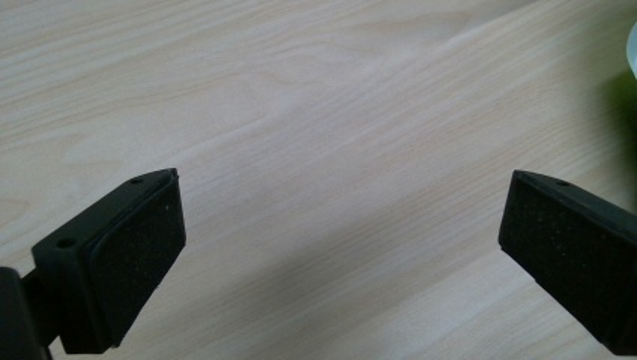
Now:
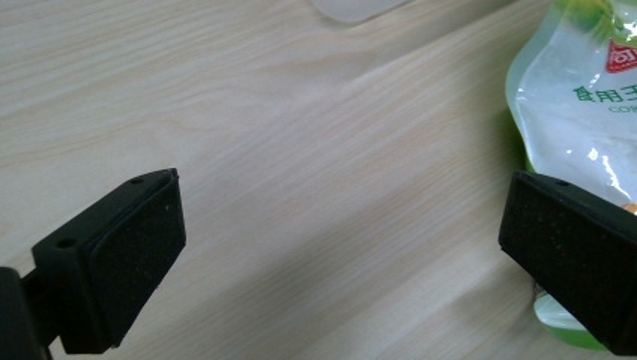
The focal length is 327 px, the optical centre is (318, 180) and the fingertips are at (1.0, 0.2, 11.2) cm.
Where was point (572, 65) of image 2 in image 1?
out of view
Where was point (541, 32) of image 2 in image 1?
out of view
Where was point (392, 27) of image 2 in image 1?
out of view
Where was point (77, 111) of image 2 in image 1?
[178, 61]
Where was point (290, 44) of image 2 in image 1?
[382, 2]
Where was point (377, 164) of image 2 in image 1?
[473, 125]
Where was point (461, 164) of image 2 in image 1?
[562, 130]
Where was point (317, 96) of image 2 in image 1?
[410, 55]
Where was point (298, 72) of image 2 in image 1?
[390, 31]
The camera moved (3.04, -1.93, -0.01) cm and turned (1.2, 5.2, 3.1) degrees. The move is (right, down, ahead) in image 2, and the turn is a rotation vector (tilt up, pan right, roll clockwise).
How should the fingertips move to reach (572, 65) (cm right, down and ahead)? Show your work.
Match in image 1: out of view, so can't triangulate
Depth by eye ≈ 16.8 cm
Right of the camera ≈ 13.2 cm
Down from the camera ≈ -6.0 cm
From the fingertips = (right, down, depth) − fingertips = (13.2, -6.0, 16.8) − (1.0, 0.2, 11.2) = (12.2, -6.2, 5.6) cm
Is that point where the fingertips would close? no
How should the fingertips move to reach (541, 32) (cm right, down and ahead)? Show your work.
Match in image 1: out of view, so can't triangulate
Depth by eye ≈ 15.5 cm
Right of the camera ≈ 10.7 cm
Down from the camera ≈ -7.1 cm
From the fingertips = (right, down, depth) − fingertips = (10.7, -7.1, 15.5) − (1.0, 0.2, 11.2) = (9.7, -7.3, 4.3) cm
Is that point where the fingertips would close? no
